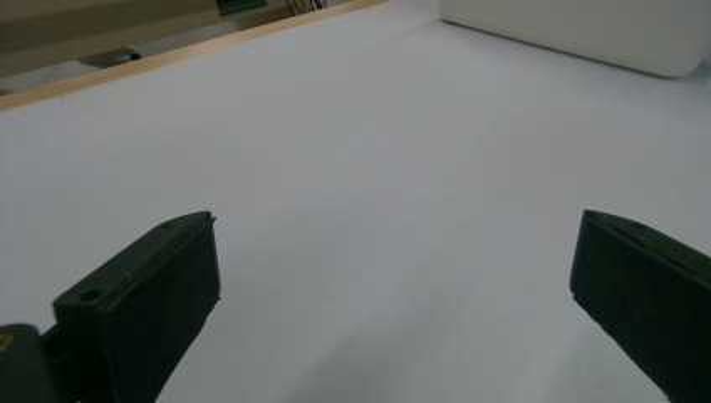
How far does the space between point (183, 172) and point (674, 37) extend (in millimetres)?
402

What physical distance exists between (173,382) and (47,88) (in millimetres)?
384

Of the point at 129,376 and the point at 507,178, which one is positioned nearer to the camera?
the point at 129,376

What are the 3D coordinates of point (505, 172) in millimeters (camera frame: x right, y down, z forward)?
(95, -19, 231)

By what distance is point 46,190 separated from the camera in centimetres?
22.1

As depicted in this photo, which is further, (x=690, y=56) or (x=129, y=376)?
(x=690, y=56)

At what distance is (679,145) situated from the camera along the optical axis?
25.0 cm

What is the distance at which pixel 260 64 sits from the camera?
0.357 m

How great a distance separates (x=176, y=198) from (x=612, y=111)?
1.065 ft

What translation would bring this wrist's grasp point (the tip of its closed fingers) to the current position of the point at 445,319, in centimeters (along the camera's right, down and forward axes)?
(2.9, 4.3, 4.3)

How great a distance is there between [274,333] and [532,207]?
0.507 ft

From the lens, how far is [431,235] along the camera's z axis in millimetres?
192

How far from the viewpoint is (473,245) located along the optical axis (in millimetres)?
187

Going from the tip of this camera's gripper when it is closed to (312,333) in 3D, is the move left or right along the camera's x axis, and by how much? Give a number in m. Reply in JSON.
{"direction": "left", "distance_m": 0.028}

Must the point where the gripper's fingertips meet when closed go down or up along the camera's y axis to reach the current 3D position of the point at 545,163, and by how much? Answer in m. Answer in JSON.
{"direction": "up", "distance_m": 0.032}

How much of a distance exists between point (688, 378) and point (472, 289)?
107 millimetres

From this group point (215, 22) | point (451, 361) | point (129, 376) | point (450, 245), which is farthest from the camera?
point (215, 22)

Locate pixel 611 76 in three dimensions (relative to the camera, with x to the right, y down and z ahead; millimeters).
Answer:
(235, -115, 331)

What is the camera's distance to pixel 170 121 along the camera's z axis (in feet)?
0.921

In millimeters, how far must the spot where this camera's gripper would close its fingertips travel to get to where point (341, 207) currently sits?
97

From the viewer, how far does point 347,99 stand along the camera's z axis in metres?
0.302

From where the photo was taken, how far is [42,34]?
105.3 centimetres

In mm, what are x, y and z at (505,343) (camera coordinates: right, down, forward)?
(61, 58, 148)

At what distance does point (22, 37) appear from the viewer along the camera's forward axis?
1025mm

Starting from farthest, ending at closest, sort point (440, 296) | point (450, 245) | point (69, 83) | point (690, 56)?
point (69, 83)
point (690, 56)
point (450, 245)
point (440, 296)

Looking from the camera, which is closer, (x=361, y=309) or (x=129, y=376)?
(x=129, y=376)

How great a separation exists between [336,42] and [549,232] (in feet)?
1.003
